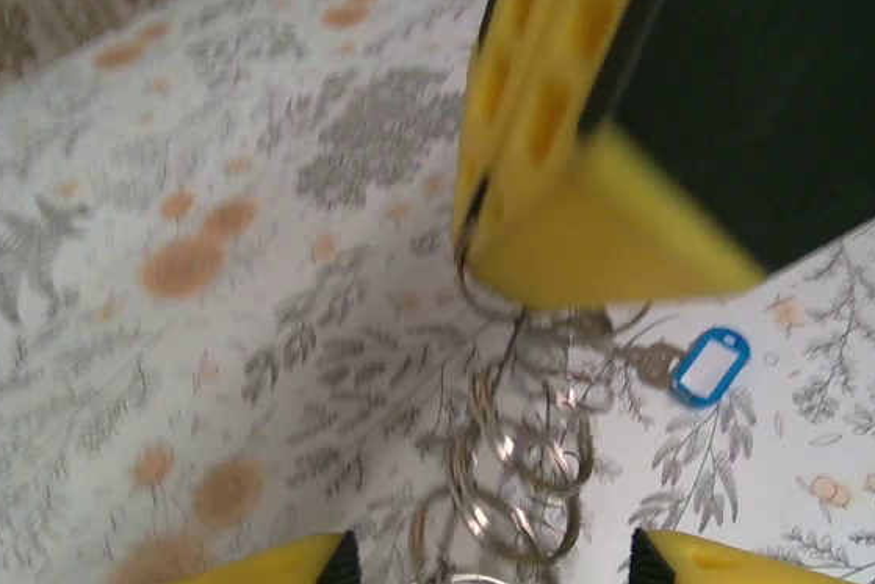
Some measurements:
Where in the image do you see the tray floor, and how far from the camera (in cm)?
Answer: I can't tell, because I don't see any tray floor.
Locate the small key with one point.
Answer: (651,364)
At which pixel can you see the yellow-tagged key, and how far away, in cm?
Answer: I can't find the yellow-tagged key in this picture.
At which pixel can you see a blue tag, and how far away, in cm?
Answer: (711,365), 27.1 centimeters
